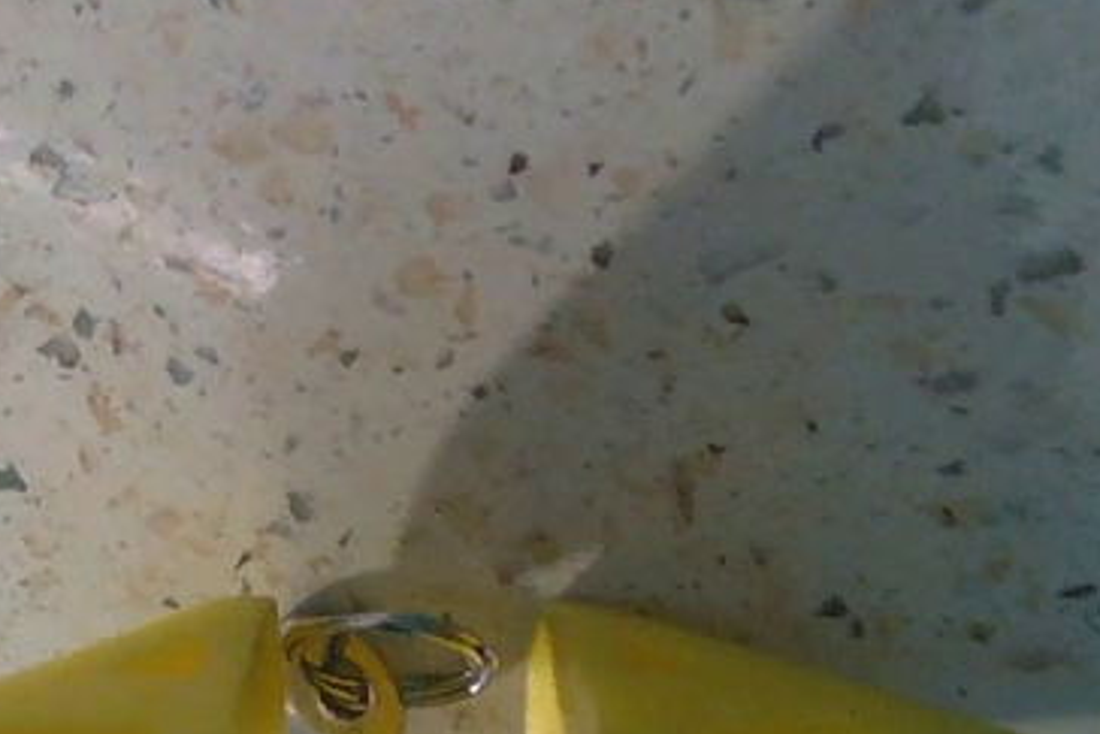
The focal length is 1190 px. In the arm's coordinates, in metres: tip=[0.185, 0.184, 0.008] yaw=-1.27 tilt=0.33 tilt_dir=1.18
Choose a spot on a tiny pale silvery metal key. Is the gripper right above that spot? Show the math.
Tiny pale silvery metal key: at (333, 711)
Going straight down, the gripper lands at: (413, 644)
Gap right in the picture: about -0.006 m
Gap up in the picture: about -0.006 m
Picture right, in the arm's axes = (cos(yaw), sin(yaw)) = (cos(-1.27), sin(-1.27)) = (0.296, -0.955)
Picture up, in the arm's axes = (-sin(yaw), cos(yaw)) = (0.955, 0.296)
Move = gap right * picture right + gap up * picture up = -0.006 * (0.296, -0.955) + (-0.006) * (0.955, 0.296) = (-0.008, 0.004) m
New position = tip + move = (0.185, 0.184) + (-0.008, 0.004) = (0.177, 0.188) m
Distance to move = sqrt((-0.008)^2 + 0.004^2) = 0.009 m
Lined up (within 0.02 m)? 0.009 < 0.02, so yes
